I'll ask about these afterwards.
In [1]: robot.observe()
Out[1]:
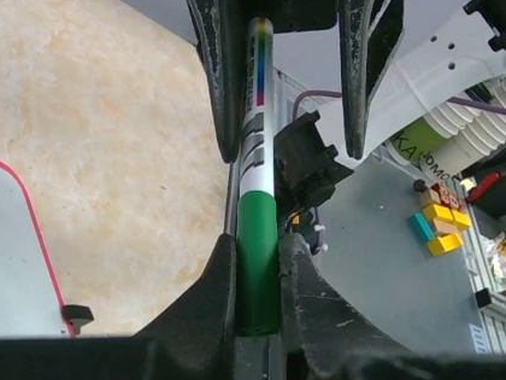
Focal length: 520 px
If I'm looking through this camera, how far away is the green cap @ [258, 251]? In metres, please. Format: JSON {"value_m": 0.133}
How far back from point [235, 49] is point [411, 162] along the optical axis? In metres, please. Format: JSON {"value_m": 0.838}
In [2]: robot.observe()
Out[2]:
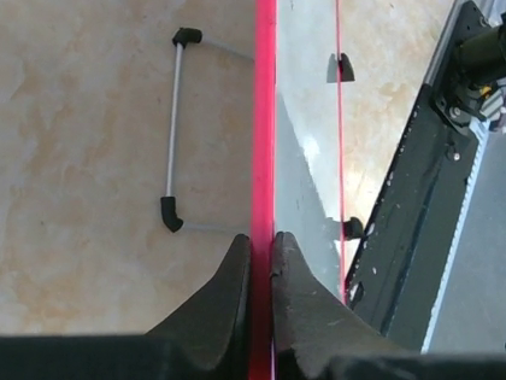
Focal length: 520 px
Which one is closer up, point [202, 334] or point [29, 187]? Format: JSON {"value": "point [202, 334]"}
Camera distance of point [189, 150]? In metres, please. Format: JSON {"value_m": 0.393}
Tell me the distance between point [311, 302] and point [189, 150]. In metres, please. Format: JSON {"value_m": 0.306}
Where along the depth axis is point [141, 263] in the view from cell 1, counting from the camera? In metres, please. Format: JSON {"value_m": 0.523}
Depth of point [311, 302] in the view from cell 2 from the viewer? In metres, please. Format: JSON {"value_m": 0.097}
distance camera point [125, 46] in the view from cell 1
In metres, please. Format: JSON {"value_m": 0.685}
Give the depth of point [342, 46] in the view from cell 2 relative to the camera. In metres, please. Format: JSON {"value_m": 0.522}
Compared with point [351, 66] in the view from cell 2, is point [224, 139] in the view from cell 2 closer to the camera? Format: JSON {"value": true}
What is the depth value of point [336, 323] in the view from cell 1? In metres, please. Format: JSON {"value_m": 0.088}
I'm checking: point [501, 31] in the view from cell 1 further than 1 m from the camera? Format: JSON {"value": false}
